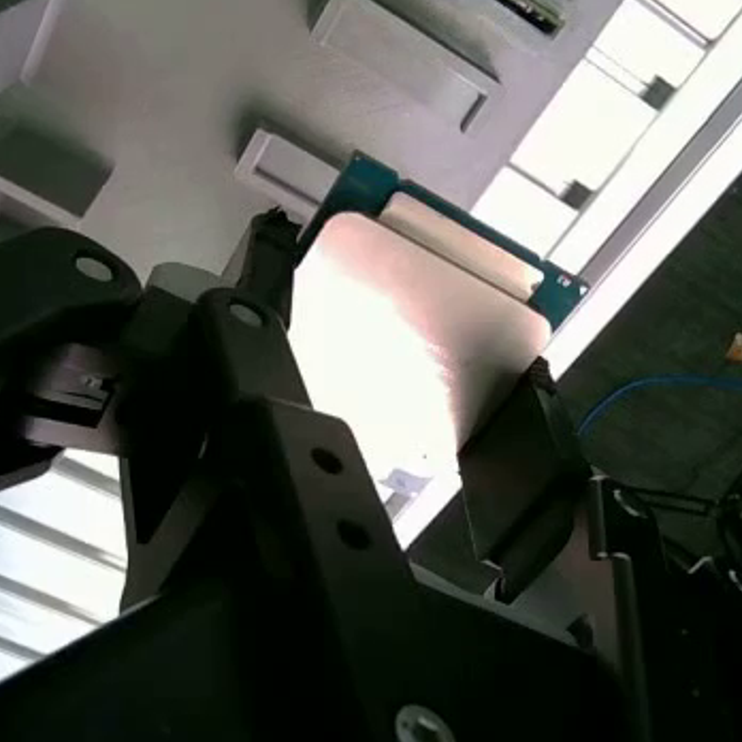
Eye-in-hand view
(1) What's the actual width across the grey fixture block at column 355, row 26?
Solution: 0.016 metres
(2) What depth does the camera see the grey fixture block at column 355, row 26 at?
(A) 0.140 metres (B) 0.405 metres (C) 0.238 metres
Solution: (C)
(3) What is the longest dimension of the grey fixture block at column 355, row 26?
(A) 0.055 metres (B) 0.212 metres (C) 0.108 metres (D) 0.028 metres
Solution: (A)
